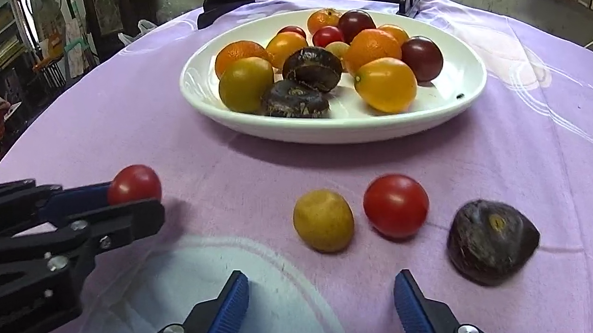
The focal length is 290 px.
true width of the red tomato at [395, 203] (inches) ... 1.2
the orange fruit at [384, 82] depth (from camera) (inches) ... 6.5
